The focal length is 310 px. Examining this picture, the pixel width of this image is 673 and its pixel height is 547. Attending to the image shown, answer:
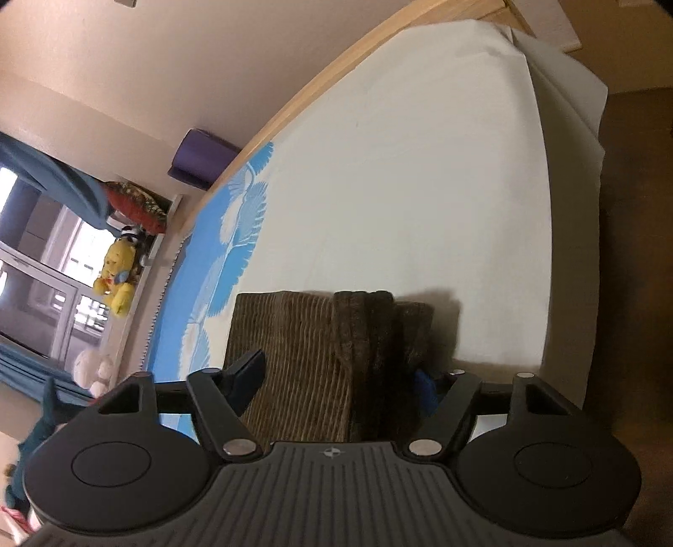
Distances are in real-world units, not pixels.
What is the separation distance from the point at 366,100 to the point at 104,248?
2.351m

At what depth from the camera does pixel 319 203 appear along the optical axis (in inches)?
12.84

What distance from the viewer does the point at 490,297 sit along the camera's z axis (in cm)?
13.7

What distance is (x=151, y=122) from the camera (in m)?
1.149

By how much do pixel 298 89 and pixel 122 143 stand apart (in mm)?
997

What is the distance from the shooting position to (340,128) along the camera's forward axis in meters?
0.339

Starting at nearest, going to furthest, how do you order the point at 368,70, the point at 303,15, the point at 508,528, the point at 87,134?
the point at 508,528 → the point at 368,70 → the point at 303,15 → the point at 87,134

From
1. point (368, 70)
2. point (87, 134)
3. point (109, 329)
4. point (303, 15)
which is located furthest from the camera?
point (109, 329)

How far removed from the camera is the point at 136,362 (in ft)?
4.104

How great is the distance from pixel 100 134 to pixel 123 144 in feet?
0.496

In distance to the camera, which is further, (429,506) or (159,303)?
(159,303)

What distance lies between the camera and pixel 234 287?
47.1 cm

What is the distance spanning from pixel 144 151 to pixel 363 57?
1411 millimetres

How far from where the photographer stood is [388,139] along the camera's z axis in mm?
253

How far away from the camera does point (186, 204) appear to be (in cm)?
141.1

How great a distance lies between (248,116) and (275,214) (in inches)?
33.26

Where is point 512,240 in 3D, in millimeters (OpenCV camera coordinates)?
(87, -21, 135)

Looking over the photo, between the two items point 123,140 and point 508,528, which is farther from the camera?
point 123,140

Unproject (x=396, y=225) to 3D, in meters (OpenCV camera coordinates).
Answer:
(0.043, -0.041, 0.213)

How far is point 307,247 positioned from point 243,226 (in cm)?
28.7

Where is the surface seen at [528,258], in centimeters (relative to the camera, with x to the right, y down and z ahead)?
(8.9, -1.2, 12.6)

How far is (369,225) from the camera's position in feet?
0.785

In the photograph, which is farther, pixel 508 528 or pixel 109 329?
pixel 109 329
